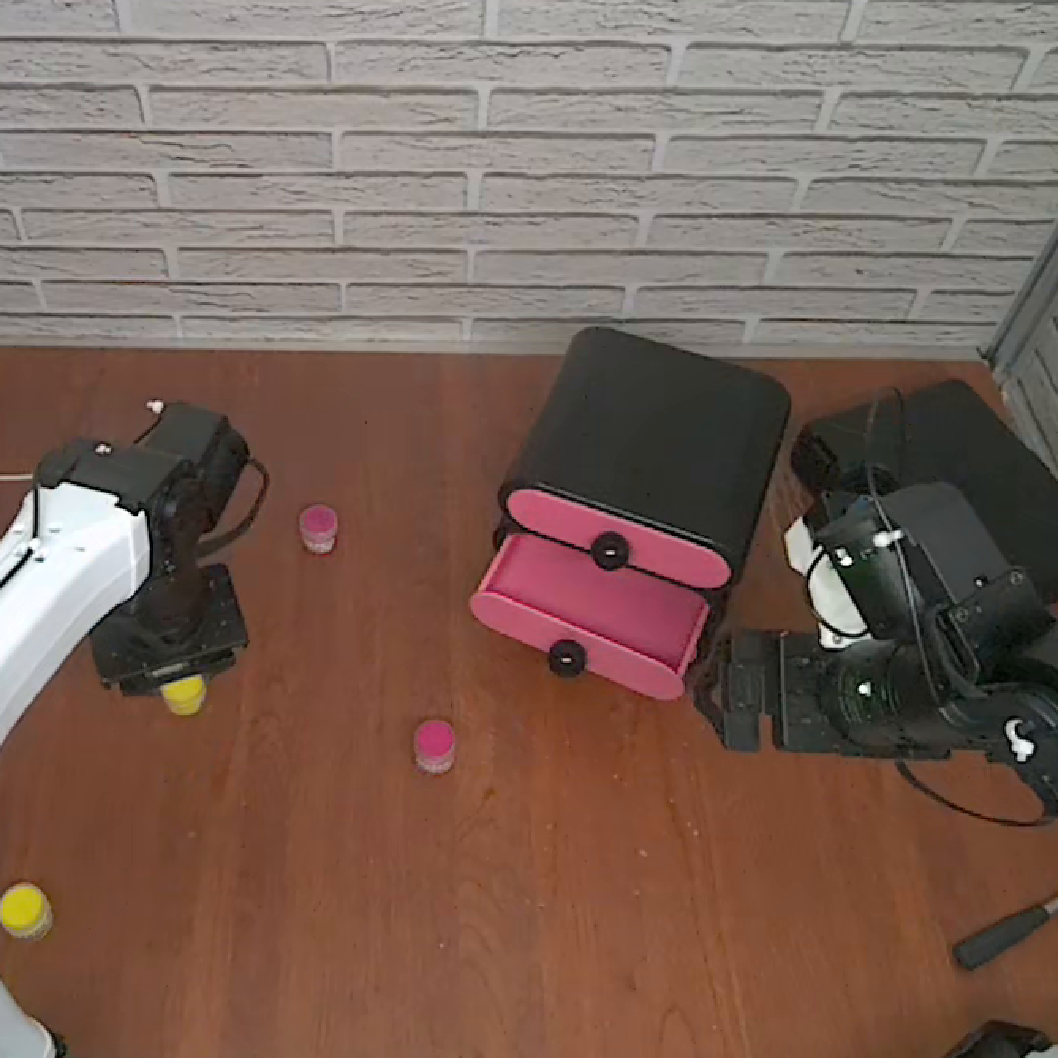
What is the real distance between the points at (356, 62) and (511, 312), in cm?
33.2
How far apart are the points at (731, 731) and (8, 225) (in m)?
0.864
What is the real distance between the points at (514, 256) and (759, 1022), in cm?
72.4
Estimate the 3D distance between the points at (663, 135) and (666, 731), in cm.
54.3
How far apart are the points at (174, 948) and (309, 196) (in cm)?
68.3
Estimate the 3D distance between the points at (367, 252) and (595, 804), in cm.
58.5
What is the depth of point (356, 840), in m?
0.901
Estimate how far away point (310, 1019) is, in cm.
81.5
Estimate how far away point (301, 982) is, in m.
0.829
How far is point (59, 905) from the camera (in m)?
0.865
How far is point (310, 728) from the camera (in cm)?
96.6
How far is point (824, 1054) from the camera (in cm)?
80.8
